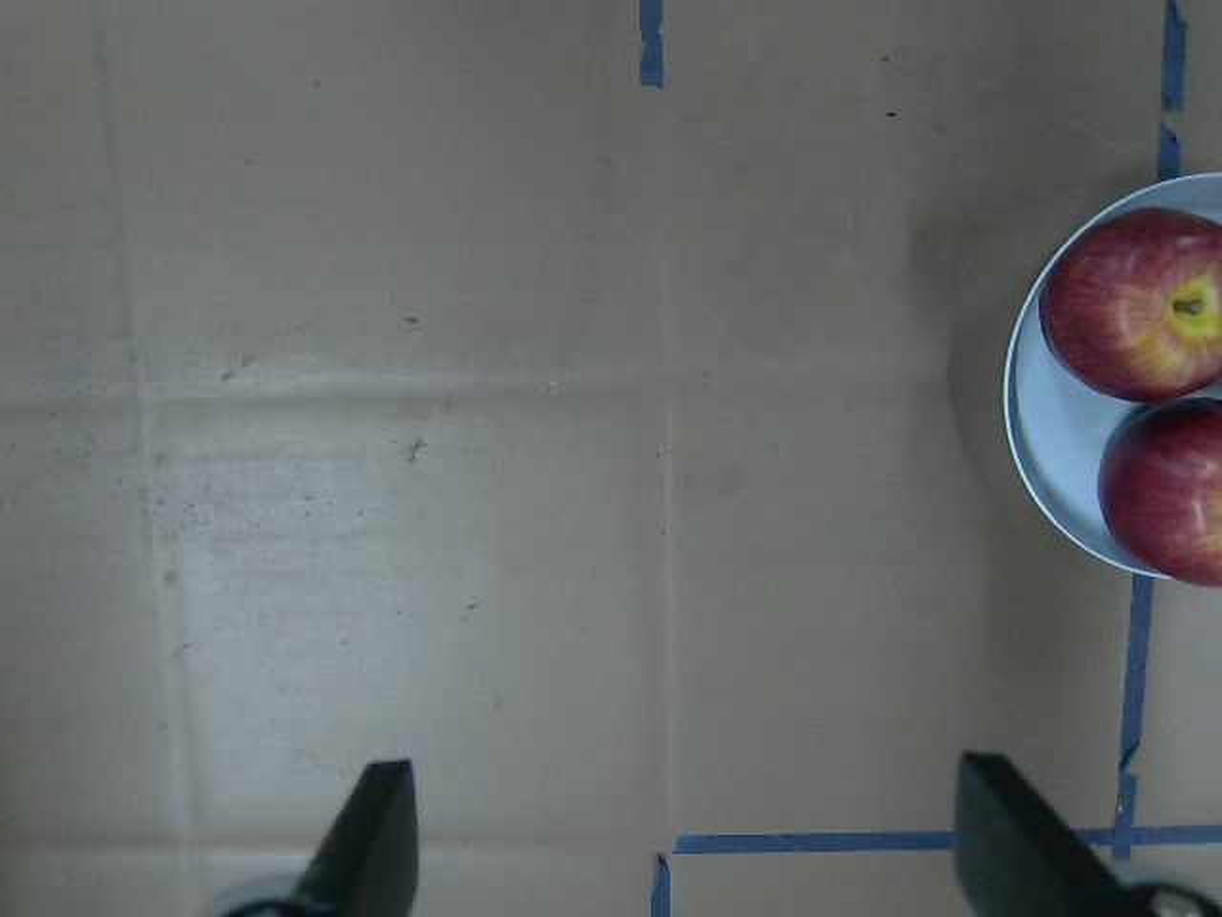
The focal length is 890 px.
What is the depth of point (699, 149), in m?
0.400
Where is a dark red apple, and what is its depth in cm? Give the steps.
Location: (1131, 304)
Endpoints: (1131, 211), (1131, 400)
Size in pixels = 400 - 211 = 189 px
Actual size ≈ 7.6 cm
Distance = focal length × actual size / size in pixels = 890 × 7.6 / 189 = 35.8 cm
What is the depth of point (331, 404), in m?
0.421
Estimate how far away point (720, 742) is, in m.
0.444
